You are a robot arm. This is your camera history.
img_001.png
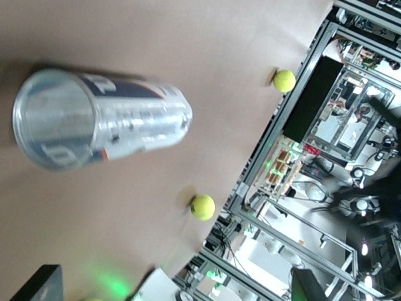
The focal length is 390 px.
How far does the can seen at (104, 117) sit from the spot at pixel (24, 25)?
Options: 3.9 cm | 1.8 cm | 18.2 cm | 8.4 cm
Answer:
8.4 cm
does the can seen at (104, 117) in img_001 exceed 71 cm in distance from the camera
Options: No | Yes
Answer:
No
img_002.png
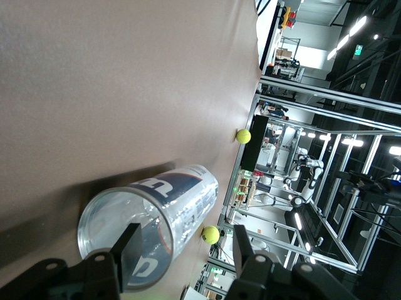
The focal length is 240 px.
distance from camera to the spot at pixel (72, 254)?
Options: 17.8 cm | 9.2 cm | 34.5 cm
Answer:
17.8 cm
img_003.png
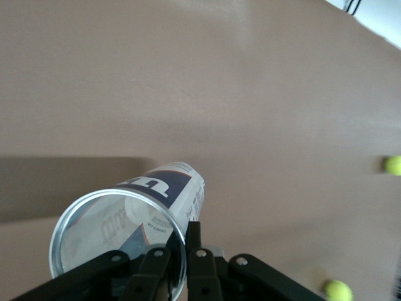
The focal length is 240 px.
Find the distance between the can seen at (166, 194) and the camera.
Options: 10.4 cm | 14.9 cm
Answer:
14.9 cm
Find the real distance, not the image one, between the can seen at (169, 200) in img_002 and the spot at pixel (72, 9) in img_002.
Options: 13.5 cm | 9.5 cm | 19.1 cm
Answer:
13.5 cm
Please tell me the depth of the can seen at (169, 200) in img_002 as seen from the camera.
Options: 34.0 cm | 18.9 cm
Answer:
18.9 cm
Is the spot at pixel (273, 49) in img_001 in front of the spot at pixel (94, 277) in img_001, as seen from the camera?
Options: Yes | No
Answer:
No
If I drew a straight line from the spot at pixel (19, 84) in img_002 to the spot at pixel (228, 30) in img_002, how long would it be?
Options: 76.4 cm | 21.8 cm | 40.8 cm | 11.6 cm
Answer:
40.8 cm
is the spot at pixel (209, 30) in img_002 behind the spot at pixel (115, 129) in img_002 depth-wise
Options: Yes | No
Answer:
Yes
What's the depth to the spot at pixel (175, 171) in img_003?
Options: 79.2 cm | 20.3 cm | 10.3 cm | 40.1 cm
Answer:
20.3 cm
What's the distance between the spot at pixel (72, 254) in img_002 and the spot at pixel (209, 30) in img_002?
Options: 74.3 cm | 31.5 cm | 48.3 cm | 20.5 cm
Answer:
31.5 cm
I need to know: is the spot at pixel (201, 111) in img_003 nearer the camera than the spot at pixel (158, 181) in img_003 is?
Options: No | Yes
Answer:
No
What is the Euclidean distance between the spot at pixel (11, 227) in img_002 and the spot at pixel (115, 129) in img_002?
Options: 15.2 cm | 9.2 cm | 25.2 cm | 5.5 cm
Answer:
9.2 cm
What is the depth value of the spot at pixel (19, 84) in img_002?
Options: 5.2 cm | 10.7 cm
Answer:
10.7 cm
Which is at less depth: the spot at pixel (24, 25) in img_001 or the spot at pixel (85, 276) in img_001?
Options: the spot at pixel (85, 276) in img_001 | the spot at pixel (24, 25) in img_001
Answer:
the spot at pixel (24, 25) in img_001
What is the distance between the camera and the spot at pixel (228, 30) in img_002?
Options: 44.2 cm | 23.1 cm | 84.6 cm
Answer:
44.2 cm
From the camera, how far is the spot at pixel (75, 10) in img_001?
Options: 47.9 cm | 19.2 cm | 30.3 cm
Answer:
30.3 cm
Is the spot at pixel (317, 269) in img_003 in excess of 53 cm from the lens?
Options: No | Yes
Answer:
Yes
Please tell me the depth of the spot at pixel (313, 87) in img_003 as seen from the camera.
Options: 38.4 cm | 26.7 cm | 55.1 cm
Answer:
55.1 cm
